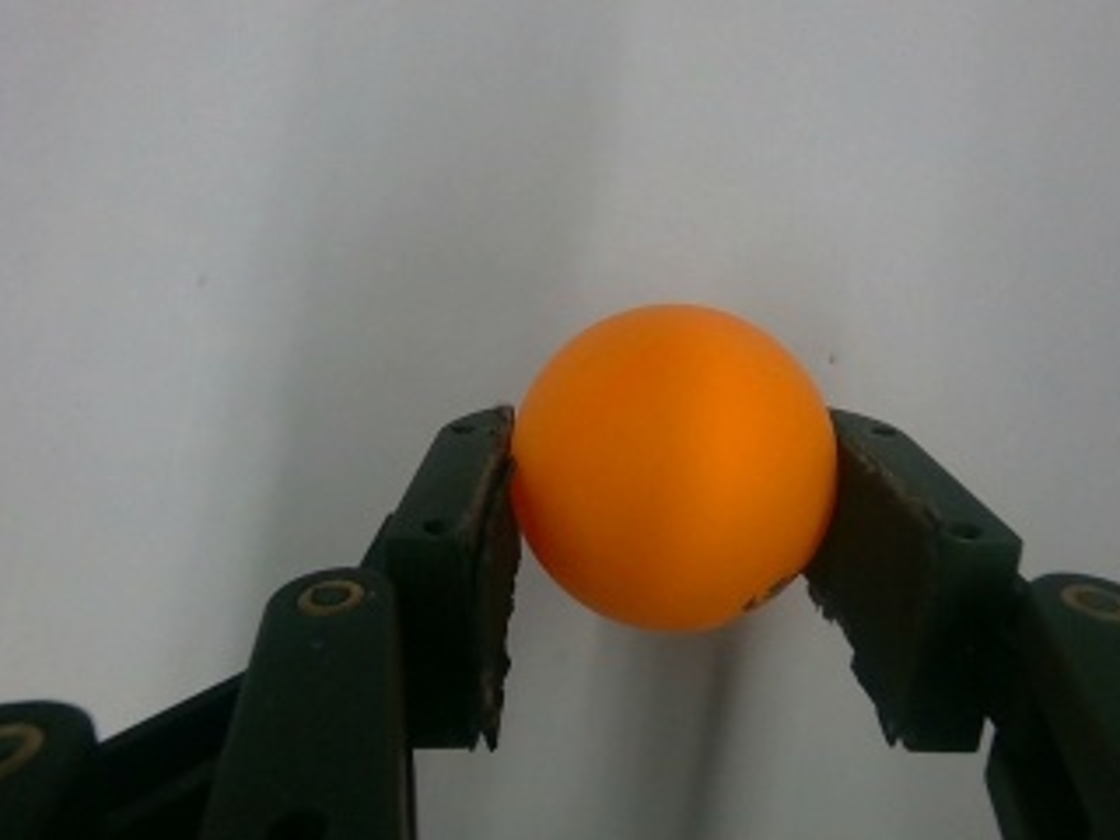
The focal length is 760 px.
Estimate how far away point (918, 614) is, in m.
0.069
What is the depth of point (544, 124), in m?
0.153
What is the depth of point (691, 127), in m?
0.148
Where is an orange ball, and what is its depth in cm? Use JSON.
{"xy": [673, 446], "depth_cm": 7.4}
